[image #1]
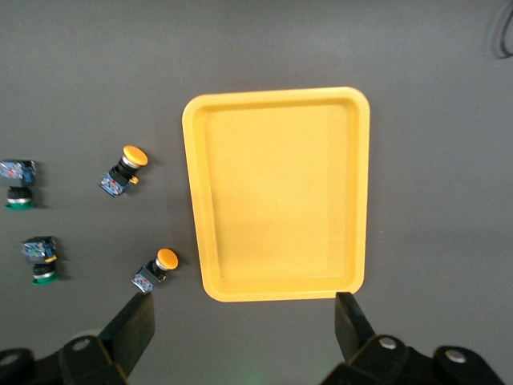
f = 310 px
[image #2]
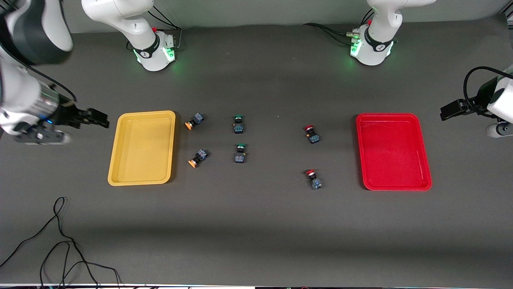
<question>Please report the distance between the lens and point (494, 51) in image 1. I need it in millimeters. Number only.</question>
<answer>433</answer>
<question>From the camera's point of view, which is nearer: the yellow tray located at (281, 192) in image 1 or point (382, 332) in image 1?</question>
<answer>yellow tray located at (281, 192) in image 1</answer>
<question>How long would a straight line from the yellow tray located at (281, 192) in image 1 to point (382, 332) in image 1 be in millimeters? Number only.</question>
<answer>332</answer>
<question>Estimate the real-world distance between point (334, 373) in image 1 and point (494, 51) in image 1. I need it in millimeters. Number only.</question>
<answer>529</answer>
